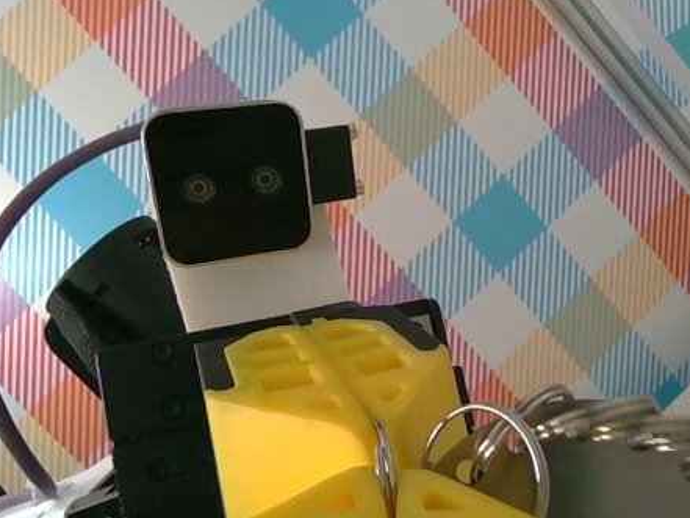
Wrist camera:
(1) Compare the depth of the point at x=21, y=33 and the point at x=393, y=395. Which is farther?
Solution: The point at x=21, y=33, I'd say.
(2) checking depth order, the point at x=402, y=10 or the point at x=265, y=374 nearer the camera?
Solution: The point at x=265, y=374, by the look of it.
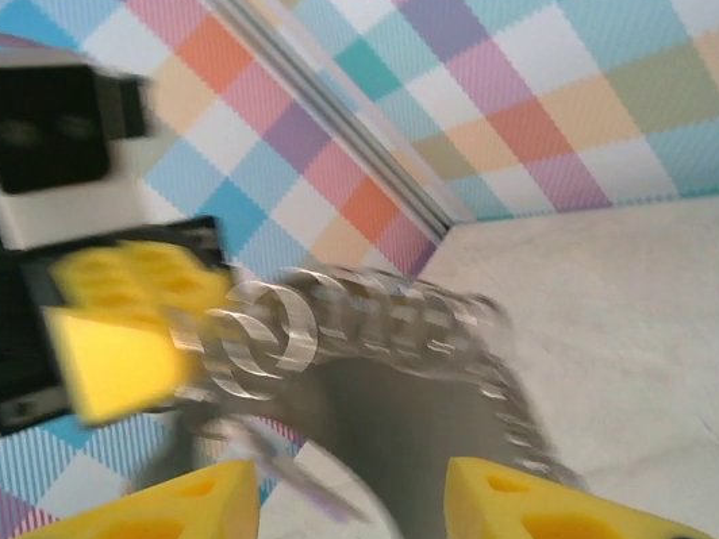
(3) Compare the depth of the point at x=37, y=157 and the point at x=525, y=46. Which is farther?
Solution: The point at x=525, y=46, I'd say.
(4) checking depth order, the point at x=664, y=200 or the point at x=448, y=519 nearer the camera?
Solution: The point at x=448, y=519, by the look of it.
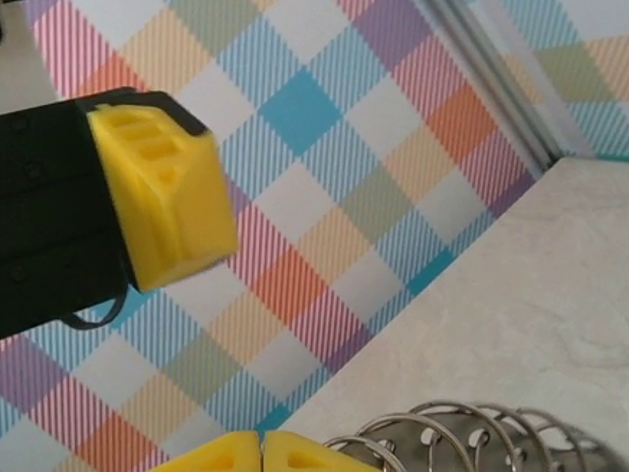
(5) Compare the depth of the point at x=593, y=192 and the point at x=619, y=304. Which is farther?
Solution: The point at x=593, y=192, I'd say.
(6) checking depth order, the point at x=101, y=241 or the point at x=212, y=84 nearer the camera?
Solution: The point at x=101, y=241, by the look of it.
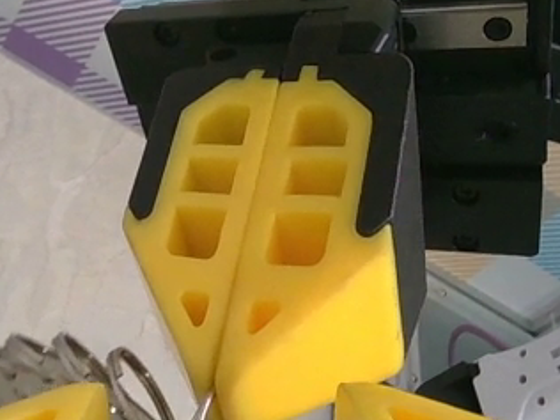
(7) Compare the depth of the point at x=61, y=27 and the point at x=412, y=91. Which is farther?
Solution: The point at x=61, y=27, I'd say.
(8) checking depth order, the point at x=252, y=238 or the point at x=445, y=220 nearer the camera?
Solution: The point at x=252, y=238, by the look of it.
